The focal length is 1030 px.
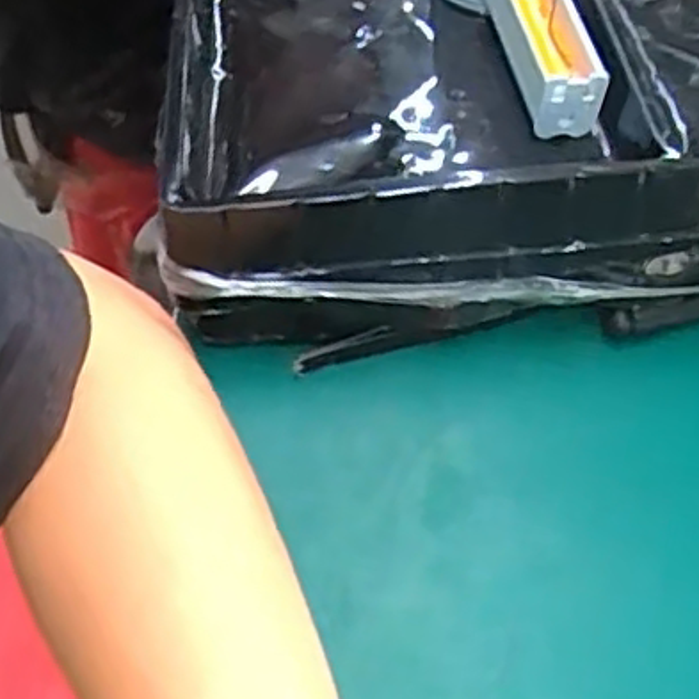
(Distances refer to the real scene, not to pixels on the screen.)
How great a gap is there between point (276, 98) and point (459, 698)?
0.849 ft

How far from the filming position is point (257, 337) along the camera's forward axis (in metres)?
0.403

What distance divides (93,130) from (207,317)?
579mm

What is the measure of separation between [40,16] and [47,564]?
63.9cm

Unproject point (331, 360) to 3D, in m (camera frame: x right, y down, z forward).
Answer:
(-0.007, 0.004, 0.399)

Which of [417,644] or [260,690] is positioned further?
[417,644]

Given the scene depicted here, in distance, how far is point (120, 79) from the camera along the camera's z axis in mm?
829

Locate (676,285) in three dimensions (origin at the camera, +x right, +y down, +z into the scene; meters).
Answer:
(0.126, -0.025, 0.392)

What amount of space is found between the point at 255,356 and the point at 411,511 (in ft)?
0.288

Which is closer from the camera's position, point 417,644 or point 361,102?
point 417,644

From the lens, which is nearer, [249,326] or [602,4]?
[249,326]

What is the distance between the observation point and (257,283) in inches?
14.75

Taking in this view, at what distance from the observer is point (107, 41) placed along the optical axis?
79.6 centimetres

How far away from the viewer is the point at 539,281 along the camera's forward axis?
0.383m

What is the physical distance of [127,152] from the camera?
0.917m

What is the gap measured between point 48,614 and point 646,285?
0.786ft

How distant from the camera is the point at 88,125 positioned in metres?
0.907

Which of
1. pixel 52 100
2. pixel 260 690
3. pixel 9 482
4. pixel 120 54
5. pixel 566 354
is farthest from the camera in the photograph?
pixel 52 100

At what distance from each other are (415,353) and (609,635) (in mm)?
125

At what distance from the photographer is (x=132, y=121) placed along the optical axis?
0.878 metres

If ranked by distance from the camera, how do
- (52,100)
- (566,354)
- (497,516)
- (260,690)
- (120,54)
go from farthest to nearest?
(52,100) → (120,54) → (566,354) → (497,516) → (260,690)

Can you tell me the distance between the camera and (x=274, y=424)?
0.383 meters

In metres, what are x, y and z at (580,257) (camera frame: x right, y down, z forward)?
(0.085, -0.034, 0.376)
